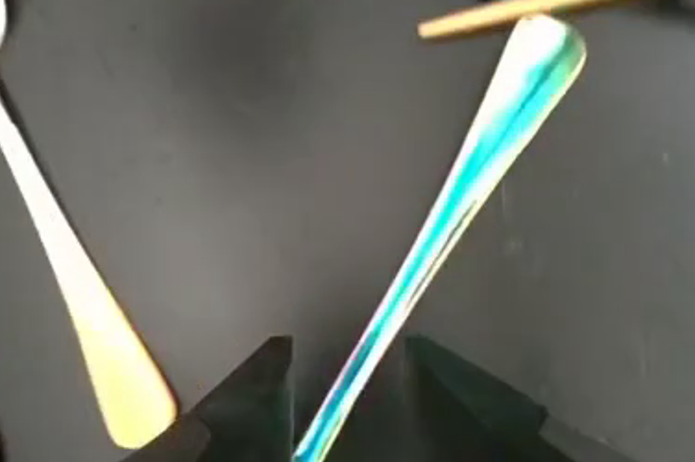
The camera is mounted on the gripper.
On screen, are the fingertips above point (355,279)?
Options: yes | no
no

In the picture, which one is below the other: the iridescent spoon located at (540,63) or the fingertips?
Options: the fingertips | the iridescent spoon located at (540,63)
the fingertips

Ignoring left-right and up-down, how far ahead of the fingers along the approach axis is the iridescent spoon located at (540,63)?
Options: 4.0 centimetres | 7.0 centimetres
7.0 centimetres

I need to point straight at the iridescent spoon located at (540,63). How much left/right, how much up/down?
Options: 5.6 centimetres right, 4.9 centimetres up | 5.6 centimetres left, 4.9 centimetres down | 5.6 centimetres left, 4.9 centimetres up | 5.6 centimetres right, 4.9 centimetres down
5.6 centimetres right, 4.9 centimetres up

